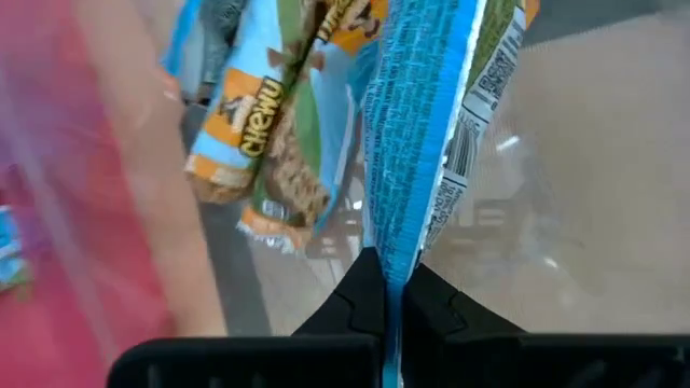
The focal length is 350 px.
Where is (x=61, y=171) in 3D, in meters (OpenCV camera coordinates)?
(-0.153, -0.014, 0.185)

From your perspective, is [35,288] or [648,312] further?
[35,288]

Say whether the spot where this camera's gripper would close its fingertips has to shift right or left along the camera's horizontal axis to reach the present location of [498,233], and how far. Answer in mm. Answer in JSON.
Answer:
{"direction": "right", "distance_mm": 58}

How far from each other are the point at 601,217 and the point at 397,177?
0.122m

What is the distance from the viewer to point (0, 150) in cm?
18.9

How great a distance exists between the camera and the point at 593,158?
0.149 m

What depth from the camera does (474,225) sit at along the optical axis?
0.157m

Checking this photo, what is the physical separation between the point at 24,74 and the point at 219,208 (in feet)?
0.428

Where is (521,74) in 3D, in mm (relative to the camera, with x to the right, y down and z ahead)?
(76, -54, 152)

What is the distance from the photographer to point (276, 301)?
0.565ft

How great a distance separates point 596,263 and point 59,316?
0.898ft

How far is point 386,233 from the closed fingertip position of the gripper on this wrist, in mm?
28

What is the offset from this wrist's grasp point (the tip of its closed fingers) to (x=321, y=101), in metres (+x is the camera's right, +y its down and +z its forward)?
(-0.020, -0.055, 0.021)

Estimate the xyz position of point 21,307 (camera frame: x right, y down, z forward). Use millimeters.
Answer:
(-183, 62, 194)

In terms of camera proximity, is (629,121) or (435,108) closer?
(435,108)

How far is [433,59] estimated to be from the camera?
7.2 centimetres

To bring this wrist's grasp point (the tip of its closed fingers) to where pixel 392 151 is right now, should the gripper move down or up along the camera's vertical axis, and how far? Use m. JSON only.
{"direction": "up", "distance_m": 0.030}

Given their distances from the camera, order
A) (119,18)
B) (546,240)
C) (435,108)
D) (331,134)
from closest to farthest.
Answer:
(435,108) < (331,134) < (546,240) < (119,18)

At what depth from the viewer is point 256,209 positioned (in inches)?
5.63

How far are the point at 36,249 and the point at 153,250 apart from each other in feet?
0.235

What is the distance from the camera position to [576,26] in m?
0.147

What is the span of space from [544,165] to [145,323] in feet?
0.697

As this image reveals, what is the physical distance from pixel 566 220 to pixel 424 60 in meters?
0.118

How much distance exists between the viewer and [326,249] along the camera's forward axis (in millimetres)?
167

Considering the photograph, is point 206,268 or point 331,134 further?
point 206,268

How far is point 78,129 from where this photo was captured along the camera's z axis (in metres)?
0.182

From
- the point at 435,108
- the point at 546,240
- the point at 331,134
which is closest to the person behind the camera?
the point at 435,108
